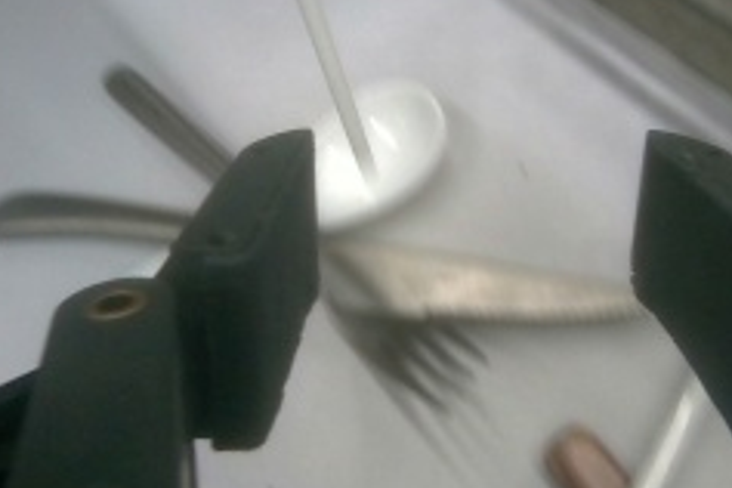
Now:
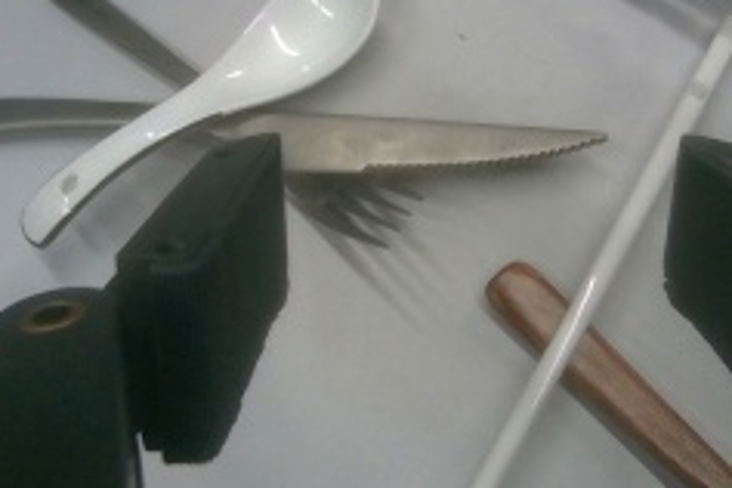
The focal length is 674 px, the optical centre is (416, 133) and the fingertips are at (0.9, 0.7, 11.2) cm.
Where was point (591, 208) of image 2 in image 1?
[655, 373]
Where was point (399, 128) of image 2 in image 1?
[459, 268]
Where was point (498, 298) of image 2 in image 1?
[557, 464]
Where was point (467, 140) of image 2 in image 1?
[529, 288]
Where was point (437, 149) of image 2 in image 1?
[497, 295]
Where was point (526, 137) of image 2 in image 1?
[589, 289]
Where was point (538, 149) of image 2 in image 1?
[602, 304]
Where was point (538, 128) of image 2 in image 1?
[602, 280]
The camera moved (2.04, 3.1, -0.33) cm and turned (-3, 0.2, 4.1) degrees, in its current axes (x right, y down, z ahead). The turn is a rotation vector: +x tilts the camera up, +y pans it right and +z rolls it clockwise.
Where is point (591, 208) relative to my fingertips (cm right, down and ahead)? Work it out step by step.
Match in image 1: (655, 373)
Lens distortion: small
Corrected for the turn = (655, 373) rotated by (3, -0.2, -4.1) degrees = (663, 317)
Parallax in y = 317 − 208 = 109 px
Pixels from centre = 317 − 133 = 184 px
Depth = (focal length × move down − pixels from centre × move ahead) / parallax = (674 × 3.1 − 184 × (-0.33)) / 109 = (2089.4 − (-60.72)) / 109 = 2150.12 / 109 = 19.7 cm
Right of the camera = (x − centre x) × depth / focal length = (591 − 416) × 19.7 / 674 = 5.1 cm
Down from the camera = (y − centre y) × depth / focal length = (208 − 133) × 19.7 / 674 = 2.2 cm
From the fingertips = (right, down, depth) − fingertips = (5.1, 2.2, 19.7) − (0.9, 0.7, 11.2) = (4.2, 1.5, 8.5) cm
Would the fingertips close on that exact spot? no
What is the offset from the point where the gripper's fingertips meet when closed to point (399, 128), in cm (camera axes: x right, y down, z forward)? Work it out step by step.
Match in image 1: (459, 268)
Lens distortion: small
Corrected for the turn = (459, 268) rotated by (3, -0.2, -4.1) degrees = (464, 228)
Parallax in y = 228 − 128 = 100 px
Pixels from centre = 228 − 133 = 95 px
Depth = (focal length × move down − pixels from centre × move ahead) / parallax = (674 × 3.1 − 95 × (-0.33)) / 100 = (2089.4 − (-31.35)) / 100 = 2120.75 / 100 = 21.2 cm
Right of the camera = (x − centre x) × depth / focal length = (399 − 416) × 21.2 / 674 = -0.5 cm
Down from the camera = (y − centre y) × depth / focal length = (128 − 133) × 21.2 / 674 = -0.2 cm
From the fingertips = (right, down, depth) − fingertips = (-0.5, -0.2, 21.2) − (0.9, 0.7, 11.2) = (-1.4, -0.9, 10.0) cm
Would the fingertips close on that exact spot? no
